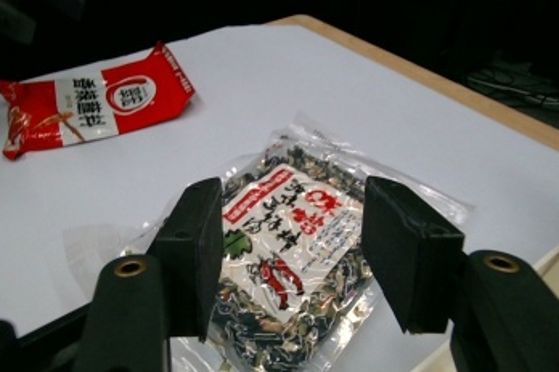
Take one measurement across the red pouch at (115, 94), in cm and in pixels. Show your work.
Actual size ≈ 20.3 cm
Edge pixels: (9, 119), (187, 78)
Size in the image = √((187 − 9)² + (119 − 78)²) = 183 px
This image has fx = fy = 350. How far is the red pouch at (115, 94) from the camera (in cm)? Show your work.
Distance from the camera = focal length × actual size / size in the image = 350 × 20.3 / 183 = 38.8 cm
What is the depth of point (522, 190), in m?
0.320
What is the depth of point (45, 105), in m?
0.400
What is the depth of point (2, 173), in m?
0.347
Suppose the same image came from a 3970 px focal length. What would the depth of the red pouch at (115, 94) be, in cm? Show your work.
Distance from the camera = focal length × actual size / size in the image = 3970 × 20.3 / 183 = 440.4 cm
